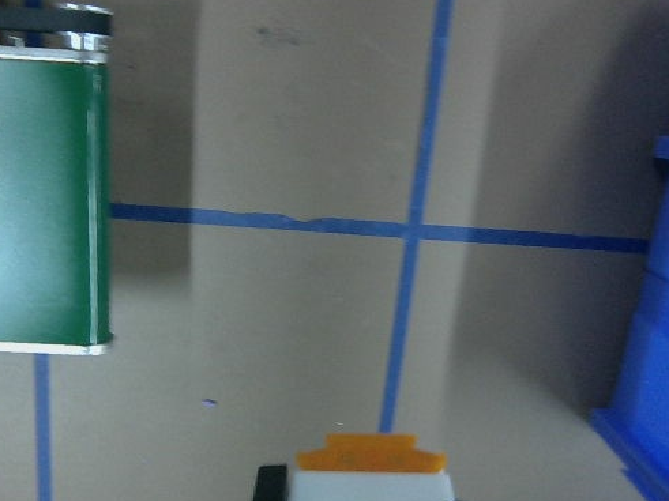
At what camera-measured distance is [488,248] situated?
417 millimetres

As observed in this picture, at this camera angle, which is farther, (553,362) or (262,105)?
(553,362)

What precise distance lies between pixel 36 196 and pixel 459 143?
0.25 meters

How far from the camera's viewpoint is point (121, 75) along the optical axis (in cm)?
37.4

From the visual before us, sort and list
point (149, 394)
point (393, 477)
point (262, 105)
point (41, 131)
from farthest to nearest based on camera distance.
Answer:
point (149, 394) > point (262, 105) > point (41, 131) > point (393, 477)

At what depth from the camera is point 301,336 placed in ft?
1.39

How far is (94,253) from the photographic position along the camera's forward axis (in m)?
0.33

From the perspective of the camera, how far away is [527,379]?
444 mm

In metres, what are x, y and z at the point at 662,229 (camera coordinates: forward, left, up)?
(0.407, -0.209, 0.013)

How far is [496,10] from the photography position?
38.0cm

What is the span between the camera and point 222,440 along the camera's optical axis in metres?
0.44

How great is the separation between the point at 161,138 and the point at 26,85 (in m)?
0.09

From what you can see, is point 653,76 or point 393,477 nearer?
point 393,477

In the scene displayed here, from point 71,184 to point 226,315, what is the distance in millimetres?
138

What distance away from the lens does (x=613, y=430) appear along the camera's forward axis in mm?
423

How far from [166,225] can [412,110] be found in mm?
169

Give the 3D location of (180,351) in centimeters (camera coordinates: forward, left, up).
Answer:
(42.1, 10.4, -6.9)

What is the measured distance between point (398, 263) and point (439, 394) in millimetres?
101

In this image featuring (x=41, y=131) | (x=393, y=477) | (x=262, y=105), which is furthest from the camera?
(x=262, y=105)

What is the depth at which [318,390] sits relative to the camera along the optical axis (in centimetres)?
43.5

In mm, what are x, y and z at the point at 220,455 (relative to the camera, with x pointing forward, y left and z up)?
(443, 82, -146)

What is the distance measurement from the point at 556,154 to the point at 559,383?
0.16m

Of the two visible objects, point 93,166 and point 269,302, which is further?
point 269,302
